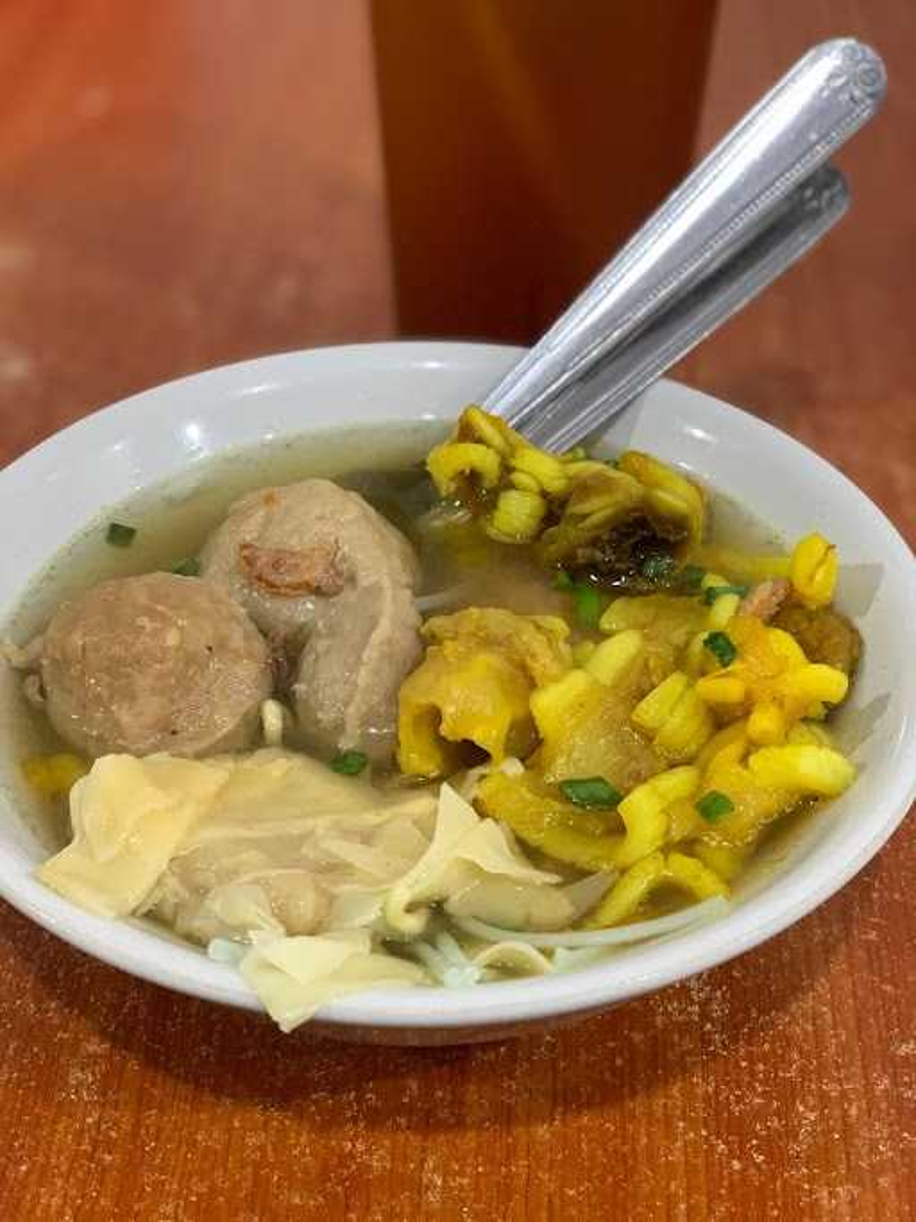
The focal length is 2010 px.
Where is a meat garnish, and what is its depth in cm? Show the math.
Location: (292, 569)
Edge pixels: (238, 562), (344, 577)
Size in pixels = √((344 − 238)² + (577 − 562)²) = 107 px
Actual size ≈ 1.9 cm
Depth = focal length × actual size / size in pixels = 2010 × 1.9 / 107 = 35.7 cm
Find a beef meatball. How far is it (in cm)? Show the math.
Location: (326, 605)
Edge pixels: (276, 491), (390, 752)
Size in pixels = √((390 − 276)² + (752 − 491)²) = 285 px
Actual size ≈ 5.0 cm
Depth = focal length × actual size / size in pixels = 2010 × 5.0 / 285 = 35.3 cm
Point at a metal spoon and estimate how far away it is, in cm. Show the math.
Location: (702, 247)
Edge pixels: (526, 433), (881, 61)
Size in pixels = √((881 − 526)² + (433 − 61)²) = 514 px
Actual size ≈ 9.6 cm
Depth = focal length × actual size / size in pixels = 2010 × 9.6 / 514 = 37.5 cm
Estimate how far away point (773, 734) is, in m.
0.311
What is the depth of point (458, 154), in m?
0.428
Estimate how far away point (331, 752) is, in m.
0.336
